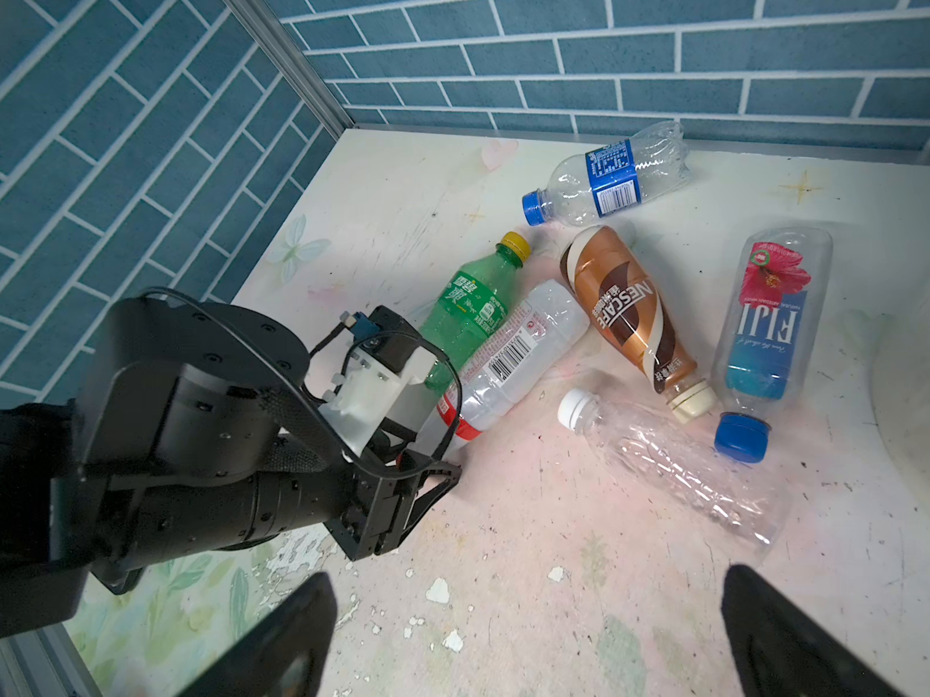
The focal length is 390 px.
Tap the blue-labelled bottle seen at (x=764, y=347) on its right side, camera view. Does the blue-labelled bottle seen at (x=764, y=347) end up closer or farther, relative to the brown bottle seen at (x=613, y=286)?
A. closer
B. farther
A.
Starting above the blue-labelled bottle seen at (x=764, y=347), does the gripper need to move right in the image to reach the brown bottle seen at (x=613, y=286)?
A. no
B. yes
A.
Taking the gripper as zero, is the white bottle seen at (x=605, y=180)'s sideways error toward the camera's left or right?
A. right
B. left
A.
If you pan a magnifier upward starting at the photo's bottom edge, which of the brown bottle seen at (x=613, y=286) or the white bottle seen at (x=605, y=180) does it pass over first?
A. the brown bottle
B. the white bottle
A.
